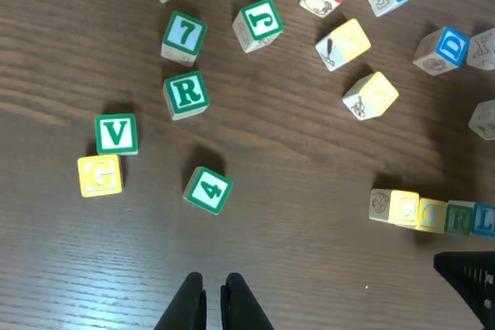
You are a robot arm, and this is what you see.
Question: At what distance from the camera does the yellow-edged wooden block at column 431, row 218 appear? Roughly is fine.
Answer: The distance from the camera to the yellow-edged wooden block at column 431, row 218 is 13 inches.

